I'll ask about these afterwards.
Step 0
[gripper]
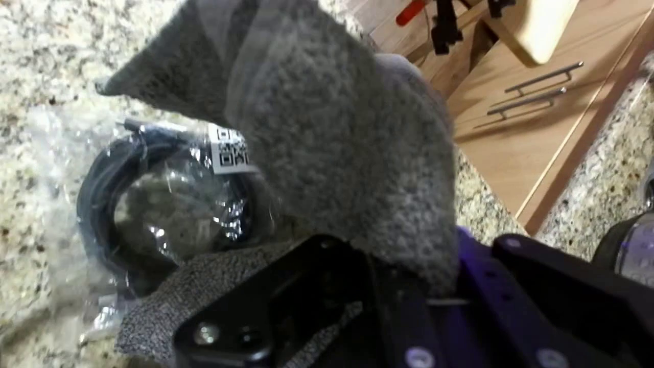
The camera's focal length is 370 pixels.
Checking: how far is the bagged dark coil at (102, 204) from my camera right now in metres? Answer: 0.281
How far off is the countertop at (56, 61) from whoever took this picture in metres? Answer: 0.296
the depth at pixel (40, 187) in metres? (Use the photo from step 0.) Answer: 0.287
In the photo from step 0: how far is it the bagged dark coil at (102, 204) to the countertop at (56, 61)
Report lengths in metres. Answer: 0.122
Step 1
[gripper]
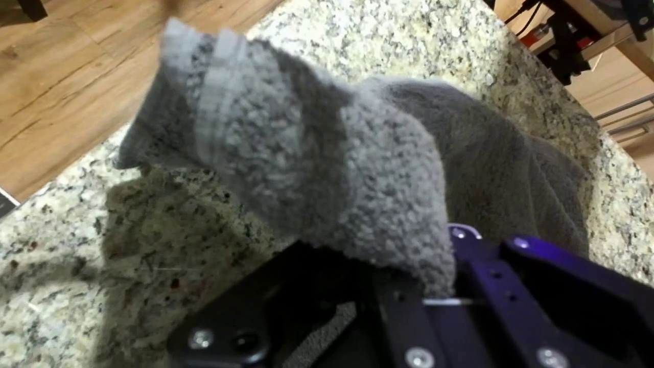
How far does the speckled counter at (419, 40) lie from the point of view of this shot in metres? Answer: 0.336
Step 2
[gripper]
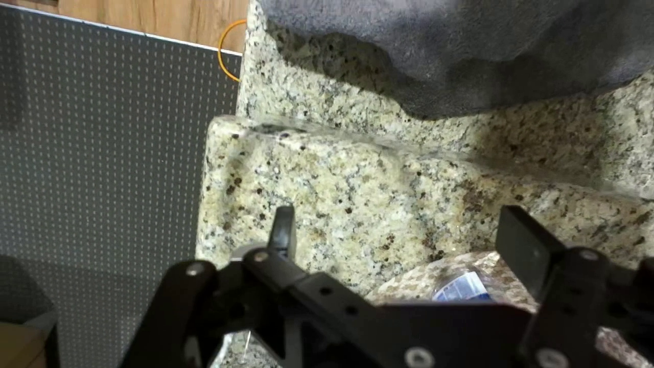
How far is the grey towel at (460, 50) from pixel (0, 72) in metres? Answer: 1.468
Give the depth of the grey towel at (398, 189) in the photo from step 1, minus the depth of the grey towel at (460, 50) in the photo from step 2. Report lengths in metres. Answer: -0.265
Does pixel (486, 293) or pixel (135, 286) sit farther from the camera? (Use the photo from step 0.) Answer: pixel (135, 286)
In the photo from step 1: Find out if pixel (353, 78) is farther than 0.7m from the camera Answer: No.
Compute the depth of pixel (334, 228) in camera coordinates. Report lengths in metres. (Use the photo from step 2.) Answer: 0.345
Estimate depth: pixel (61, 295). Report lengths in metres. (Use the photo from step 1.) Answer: 0.197
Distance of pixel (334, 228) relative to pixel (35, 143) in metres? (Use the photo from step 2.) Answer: 1.396
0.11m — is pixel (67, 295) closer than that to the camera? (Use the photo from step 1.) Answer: No.
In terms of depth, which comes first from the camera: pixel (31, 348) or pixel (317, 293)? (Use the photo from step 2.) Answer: pixel (317, 293)
